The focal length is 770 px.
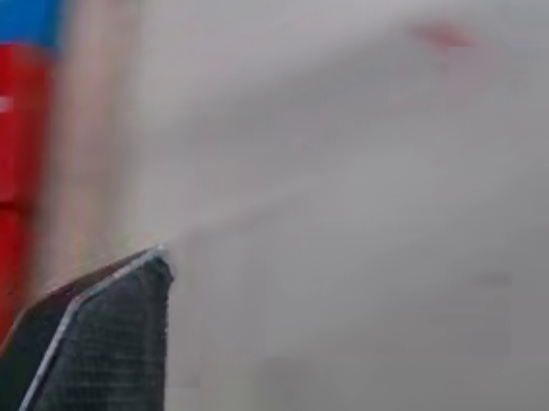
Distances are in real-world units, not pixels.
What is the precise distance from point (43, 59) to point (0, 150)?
0.02 m

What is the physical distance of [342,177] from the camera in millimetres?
128

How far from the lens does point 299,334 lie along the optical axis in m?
0.12

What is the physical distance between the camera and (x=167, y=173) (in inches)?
5.10

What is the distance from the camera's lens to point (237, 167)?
0.427 feet

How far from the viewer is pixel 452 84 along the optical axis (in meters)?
0.13

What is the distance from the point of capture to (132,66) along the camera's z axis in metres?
0.14

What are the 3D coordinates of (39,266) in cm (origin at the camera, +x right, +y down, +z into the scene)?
(-3.6, 0.9, 12.1)

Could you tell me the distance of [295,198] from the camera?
12.7 centimetres

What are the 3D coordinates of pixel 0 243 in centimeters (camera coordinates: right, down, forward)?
(-4.1, 0.6, 11.8)

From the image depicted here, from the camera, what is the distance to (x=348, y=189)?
0.418ft

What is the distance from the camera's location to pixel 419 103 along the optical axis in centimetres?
13.3

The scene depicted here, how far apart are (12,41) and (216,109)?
37 millimetres

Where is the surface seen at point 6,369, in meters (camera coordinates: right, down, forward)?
(-0.024, 0.015, 0.071)

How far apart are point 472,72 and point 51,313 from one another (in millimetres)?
87
